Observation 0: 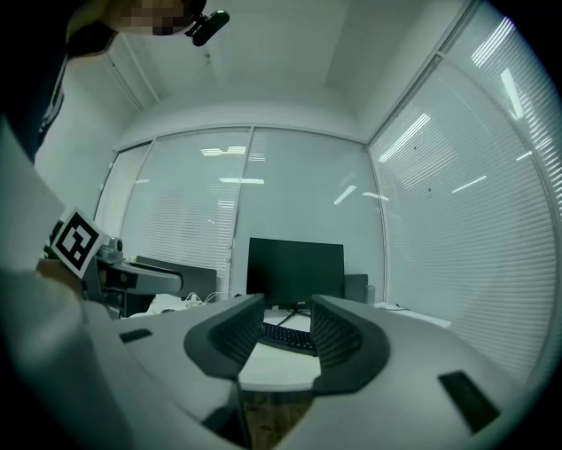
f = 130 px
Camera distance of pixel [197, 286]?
80.1 cm
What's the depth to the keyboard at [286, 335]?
46.8 cm
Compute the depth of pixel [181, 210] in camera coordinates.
98.0 cm
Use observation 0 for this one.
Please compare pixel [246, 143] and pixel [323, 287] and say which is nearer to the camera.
Pixel [323, 287]
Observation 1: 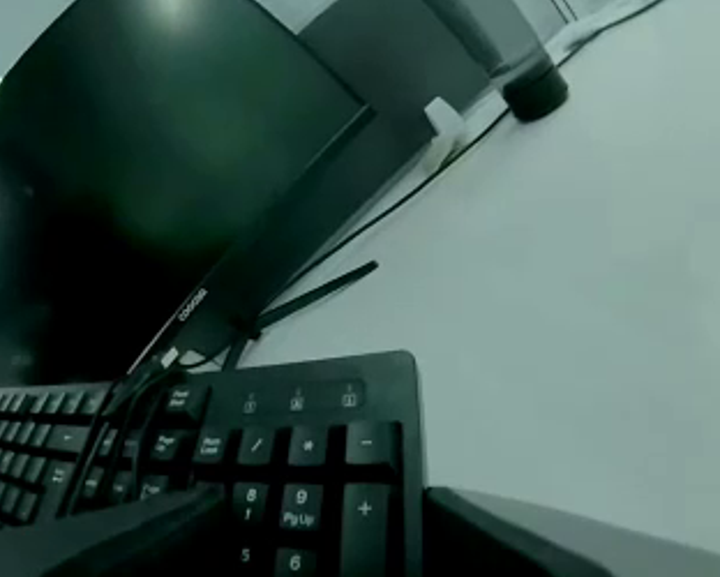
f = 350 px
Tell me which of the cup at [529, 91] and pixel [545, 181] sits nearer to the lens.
Pixel [545, 181]
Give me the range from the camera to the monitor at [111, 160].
31.1 cm
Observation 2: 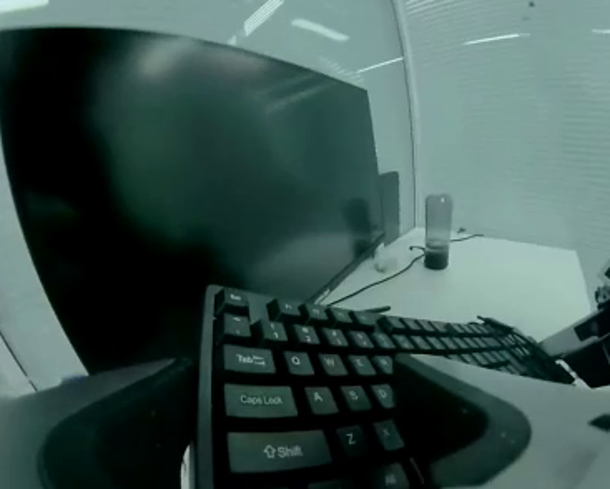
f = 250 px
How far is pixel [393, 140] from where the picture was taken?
83.9 cm
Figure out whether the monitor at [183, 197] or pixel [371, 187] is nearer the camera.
The monitor at [183, 197]
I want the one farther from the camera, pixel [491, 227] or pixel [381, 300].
Pixel [491, 227]
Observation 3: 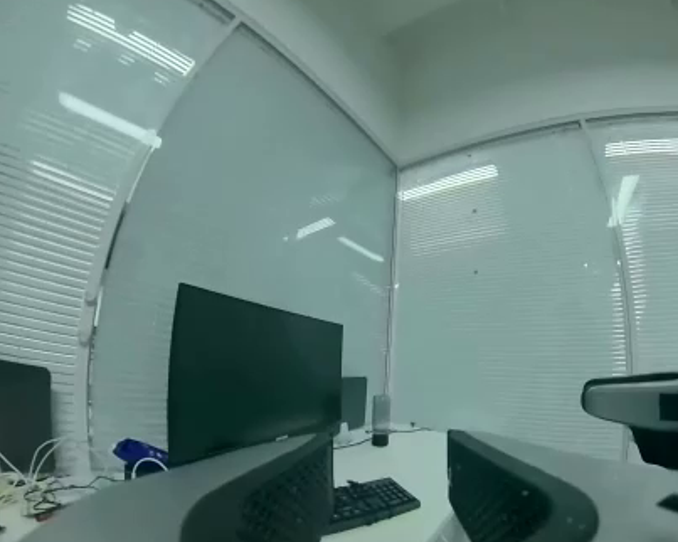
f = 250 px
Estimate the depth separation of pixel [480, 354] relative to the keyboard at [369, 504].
60.4 cm
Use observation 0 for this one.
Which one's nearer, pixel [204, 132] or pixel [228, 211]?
Pixel [228, 211]
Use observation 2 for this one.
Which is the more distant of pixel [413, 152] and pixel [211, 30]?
Pixel [413, 152]
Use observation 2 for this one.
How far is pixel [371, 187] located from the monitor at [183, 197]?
43.6 cm
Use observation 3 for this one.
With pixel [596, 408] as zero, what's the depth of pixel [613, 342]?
52.5 cm
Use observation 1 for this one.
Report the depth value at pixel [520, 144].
33.6 cm
